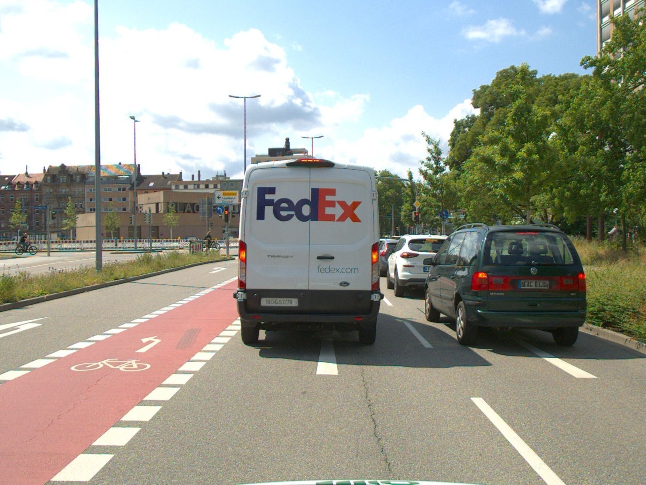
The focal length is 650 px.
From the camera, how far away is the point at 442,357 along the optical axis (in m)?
8.75

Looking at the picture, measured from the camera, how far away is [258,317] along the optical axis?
8.64 m

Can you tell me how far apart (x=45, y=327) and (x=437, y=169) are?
2356cm

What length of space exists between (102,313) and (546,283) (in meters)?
8.69

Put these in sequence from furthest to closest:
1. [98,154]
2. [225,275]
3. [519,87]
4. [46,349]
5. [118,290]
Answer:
1. [225,275]
2. [98,154]
3. [118,290]
4. [519,87]
5. [46,349]

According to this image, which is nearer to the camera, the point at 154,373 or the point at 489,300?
the point at 154,373

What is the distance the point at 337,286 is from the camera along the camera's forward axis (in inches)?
339

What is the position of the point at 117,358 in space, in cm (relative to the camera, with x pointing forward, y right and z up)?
(836, -262, -141)

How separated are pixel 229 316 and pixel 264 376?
5.73m

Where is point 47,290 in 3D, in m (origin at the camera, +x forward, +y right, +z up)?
(16.28, -6.83, -1.13)

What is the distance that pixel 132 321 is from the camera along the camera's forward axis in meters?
12.2

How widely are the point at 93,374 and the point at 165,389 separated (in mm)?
1142

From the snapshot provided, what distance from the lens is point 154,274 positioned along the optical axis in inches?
975

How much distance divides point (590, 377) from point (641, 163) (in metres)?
23.8

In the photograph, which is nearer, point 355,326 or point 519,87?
point 355,326

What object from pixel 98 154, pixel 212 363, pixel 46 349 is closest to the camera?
pixel 212 363

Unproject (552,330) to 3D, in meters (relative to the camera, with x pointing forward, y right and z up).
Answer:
(9.49, 3.35, -1.22)

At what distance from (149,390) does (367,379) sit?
2.31 meters

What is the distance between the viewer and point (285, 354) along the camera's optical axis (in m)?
8.85

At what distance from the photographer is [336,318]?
8576 millimetres

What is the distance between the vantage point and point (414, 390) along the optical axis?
677 cm

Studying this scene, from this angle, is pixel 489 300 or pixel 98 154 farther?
pixel 98 154

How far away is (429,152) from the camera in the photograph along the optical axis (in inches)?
1260
